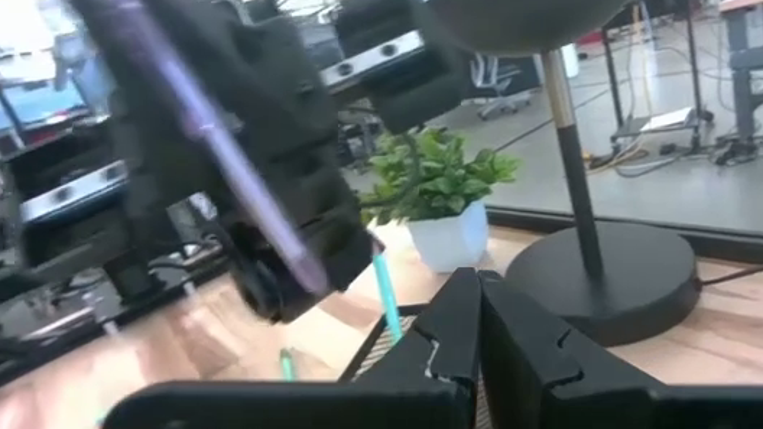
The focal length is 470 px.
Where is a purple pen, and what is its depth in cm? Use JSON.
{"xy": [139, 36], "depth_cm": 13.2}
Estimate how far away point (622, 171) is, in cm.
318.0
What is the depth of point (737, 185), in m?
2.502
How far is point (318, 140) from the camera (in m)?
0.183
